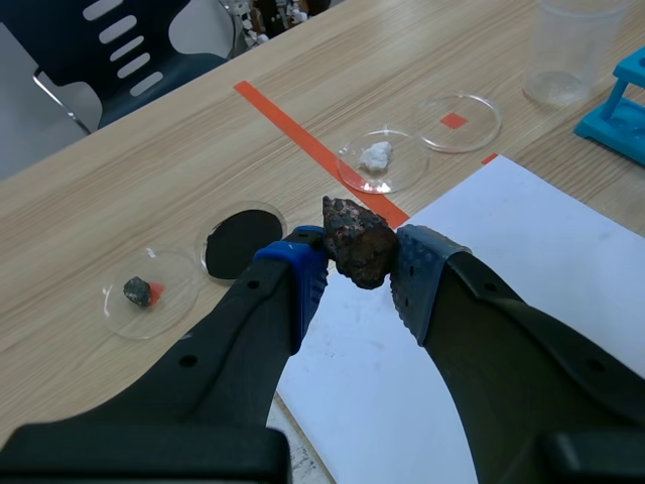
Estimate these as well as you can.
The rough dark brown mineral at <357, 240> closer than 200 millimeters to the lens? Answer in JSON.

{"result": true}

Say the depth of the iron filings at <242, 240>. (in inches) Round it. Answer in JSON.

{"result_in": 15}

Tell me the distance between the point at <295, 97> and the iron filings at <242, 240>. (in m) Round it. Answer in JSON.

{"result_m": 0.22}

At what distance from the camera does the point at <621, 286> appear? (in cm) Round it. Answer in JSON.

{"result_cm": 29}

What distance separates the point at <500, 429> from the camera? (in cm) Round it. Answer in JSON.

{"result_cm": 9}

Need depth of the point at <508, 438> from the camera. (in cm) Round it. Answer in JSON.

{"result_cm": 9}

